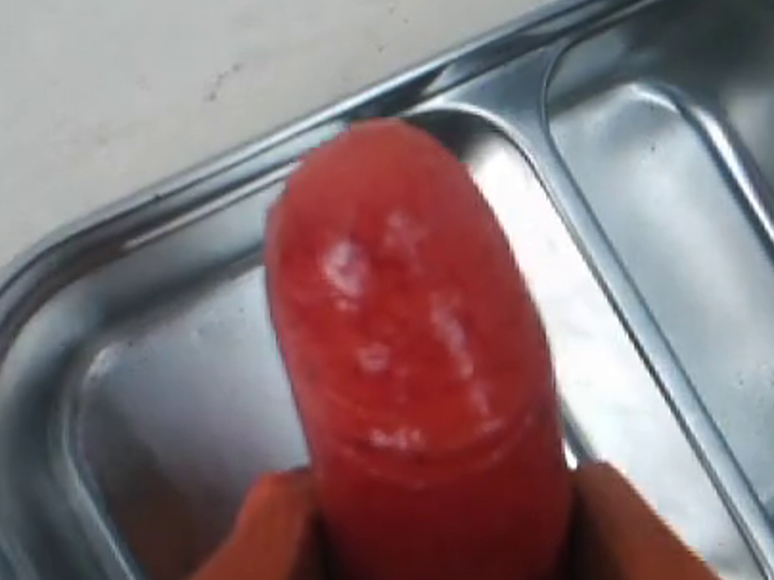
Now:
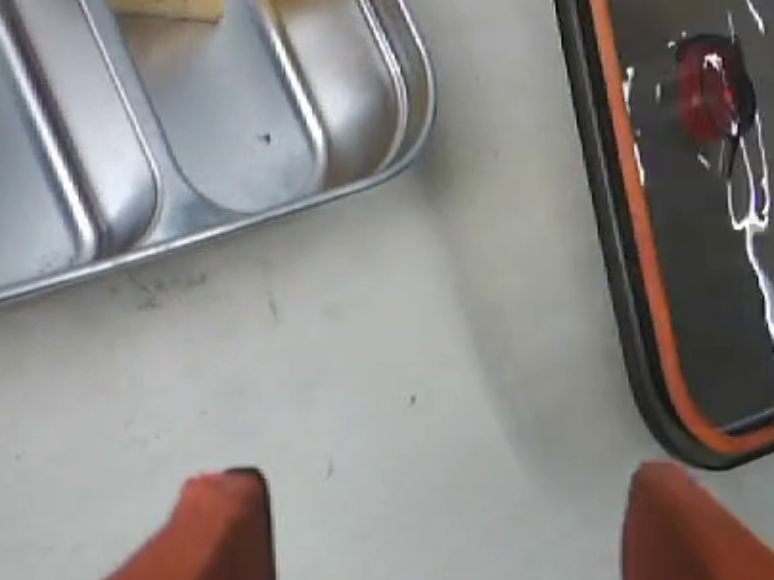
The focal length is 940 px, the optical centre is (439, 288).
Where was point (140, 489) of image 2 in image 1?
out of view
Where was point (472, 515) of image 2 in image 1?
out of view
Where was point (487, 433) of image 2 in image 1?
out of view
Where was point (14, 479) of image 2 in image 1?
out of view
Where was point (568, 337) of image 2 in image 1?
out of view
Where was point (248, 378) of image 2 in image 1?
out of view
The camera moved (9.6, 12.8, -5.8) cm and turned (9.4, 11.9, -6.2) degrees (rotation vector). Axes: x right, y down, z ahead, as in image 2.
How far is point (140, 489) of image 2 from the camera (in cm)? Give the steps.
In image 1: out of view, so can't triangulate
Depth by eye ≈ 27.6 cm
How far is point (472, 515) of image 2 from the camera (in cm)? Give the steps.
In image 1: out of view, so can't triangulate
Depth by eye ≈ 32.9 cm
